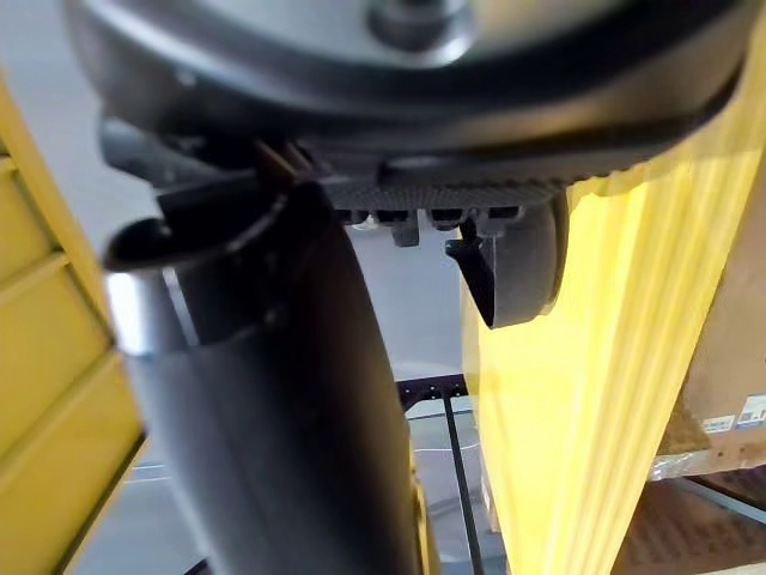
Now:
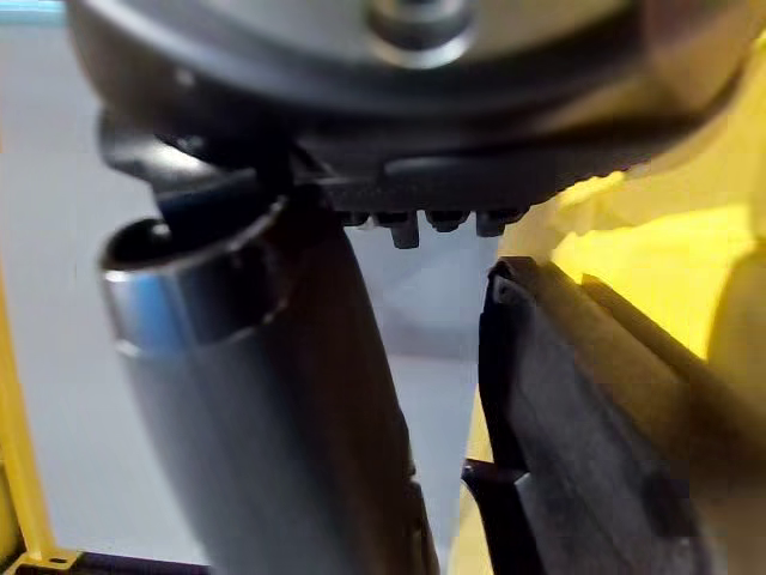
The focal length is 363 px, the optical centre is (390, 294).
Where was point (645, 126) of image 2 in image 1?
on the gripper
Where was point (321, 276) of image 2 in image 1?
on the gripper
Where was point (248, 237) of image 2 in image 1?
on the gripper
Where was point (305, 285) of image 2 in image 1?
on the gripper
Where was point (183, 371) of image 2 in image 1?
on the gripper
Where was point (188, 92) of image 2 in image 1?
on the gripper
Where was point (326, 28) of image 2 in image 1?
moved
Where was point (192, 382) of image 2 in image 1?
on the gripper
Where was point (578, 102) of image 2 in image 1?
on the gripper
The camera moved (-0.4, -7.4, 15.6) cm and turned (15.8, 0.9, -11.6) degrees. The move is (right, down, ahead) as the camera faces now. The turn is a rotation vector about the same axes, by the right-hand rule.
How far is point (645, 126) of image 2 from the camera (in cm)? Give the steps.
Same point in image 1: it moves with the camera, so can't triangulate
Depth by eye ≈ 5.7 cm
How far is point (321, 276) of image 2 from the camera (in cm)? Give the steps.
Same point in image 1: it moves with the camera, so can't triangulate
Depth by eye ≈ 5.8 cm
